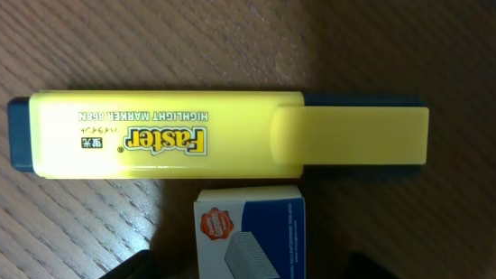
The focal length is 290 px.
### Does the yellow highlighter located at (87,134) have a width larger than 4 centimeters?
No

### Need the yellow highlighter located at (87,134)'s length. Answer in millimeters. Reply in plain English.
Physically, the yellow highlighter located at (87,134) is about 113 millimeters in length.

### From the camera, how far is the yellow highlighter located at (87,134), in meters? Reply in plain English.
The yellow highlighter located at (87,134) lies at roughly 0.080 meters from the camera.

